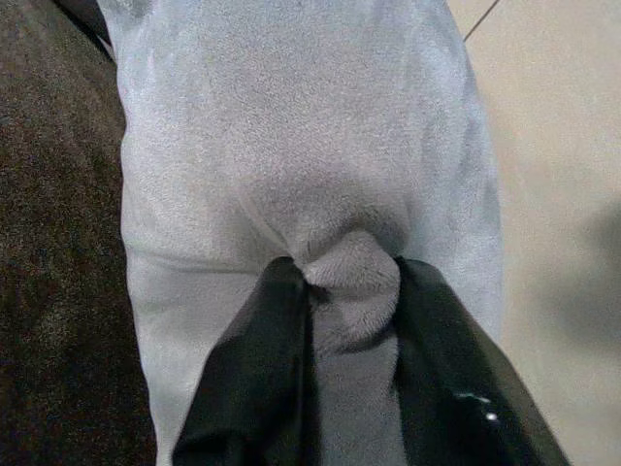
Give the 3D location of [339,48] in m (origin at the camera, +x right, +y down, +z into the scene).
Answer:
(0.006, -0.043, 0.091)

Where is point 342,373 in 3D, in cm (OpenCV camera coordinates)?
(0.5, 2.7, 7.7)

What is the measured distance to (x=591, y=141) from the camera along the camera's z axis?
0.403 metres

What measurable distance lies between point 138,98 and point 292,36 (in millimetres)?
52

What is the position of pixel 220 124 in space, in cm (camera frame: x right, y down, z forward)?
(-2.2, -2.6, 9.4)

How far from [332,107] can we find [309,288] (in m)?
0.040

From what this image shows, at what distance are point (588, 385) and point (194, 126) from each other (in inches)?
17.08

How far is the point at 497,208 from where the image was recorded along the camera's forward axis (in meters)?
0.121

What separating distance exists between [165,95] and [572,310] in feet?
1.377

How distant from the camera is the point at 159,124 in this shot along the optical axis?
0.106 meters

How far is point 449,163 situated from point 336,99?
0.112 feet

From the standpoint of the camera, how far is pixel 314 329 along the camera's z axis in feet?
0.256

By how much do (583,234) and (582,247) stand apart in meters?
0.013

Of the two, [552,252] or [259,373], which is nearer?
[259,373]

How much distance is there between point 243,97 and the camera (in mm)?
91

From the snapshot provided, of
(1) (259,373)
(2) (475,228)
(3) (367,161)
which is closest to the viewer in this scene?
(1) (259,373)

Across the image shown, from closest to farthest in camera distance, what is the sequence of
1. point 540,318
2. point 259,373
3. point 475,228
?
point 259,373 < point 475,228 < point 540,318

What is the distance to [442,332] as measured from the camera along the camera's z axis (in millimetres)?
68

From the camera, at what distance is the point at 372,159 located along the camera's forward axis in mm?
84

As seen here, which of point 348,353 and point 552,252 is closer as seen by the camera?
point 348,353

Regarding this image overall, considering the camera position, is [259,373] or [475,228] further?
[475,228]

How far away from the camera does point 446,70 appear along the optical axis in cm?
10.1

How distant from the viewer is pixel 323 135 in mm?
85
